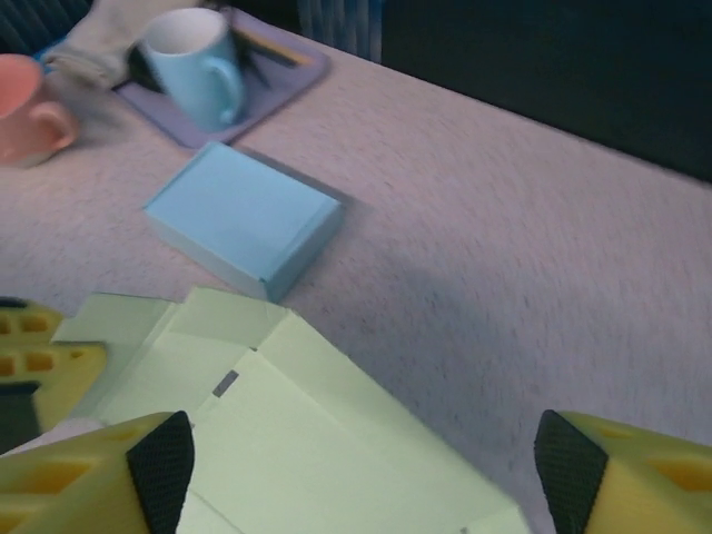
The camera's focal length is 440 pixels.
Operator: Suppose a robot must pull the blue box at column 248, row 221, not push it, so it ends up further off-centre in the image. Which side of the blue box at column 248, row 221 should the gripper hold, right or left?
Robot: Left.
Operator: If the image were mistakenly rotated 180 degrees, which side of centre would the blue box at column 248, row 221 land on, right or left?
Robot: Right.
